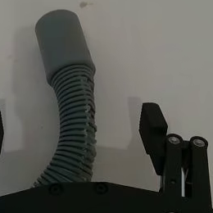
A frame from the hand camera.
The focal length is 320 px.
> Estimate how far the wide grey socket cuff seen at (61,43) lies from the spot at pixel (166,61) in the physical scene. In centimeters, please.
6.4
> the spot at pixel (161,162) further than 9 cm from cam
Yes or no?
yes
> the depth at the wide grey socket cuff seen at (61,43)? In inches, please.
5.9
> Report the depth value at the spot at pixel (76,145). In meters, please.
0.156
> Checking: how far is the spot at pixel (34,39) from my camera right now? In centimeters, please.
18.1
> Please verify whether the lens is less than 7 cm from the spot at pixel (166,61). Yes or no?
no
